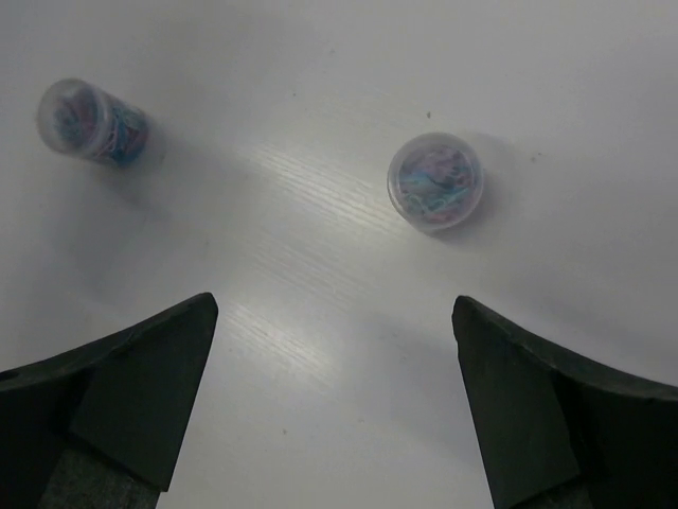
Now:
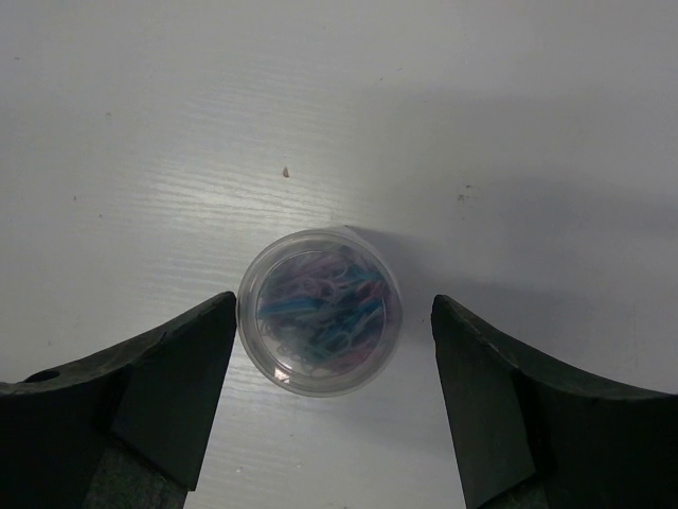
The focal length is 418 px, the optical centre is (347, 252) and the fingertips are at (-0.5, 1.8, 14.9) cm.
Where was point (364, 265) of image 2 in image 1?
[465, 163]
